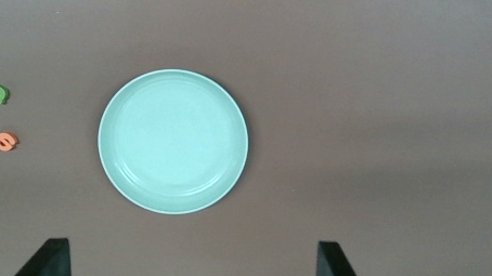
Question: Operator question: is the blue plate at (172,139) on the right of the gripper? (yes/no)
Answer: no

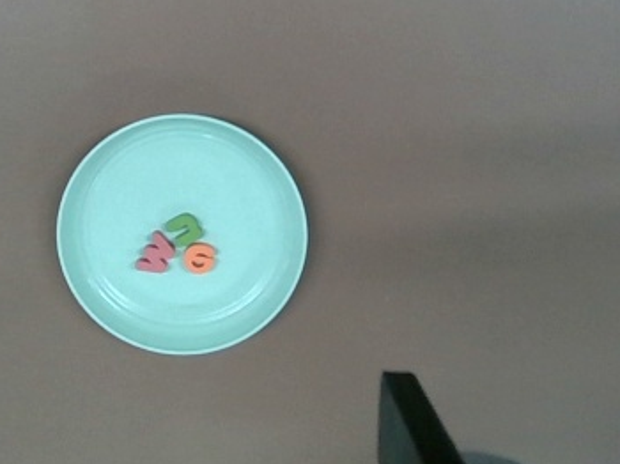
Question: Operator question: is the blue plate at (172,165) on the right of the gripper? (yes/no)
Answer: no

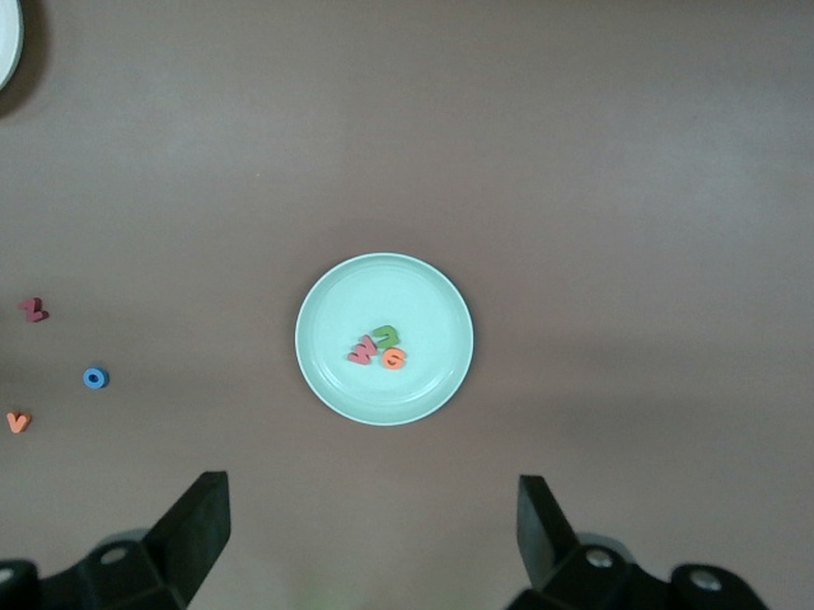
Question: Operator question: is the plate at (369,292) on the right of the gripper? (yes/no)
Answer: no

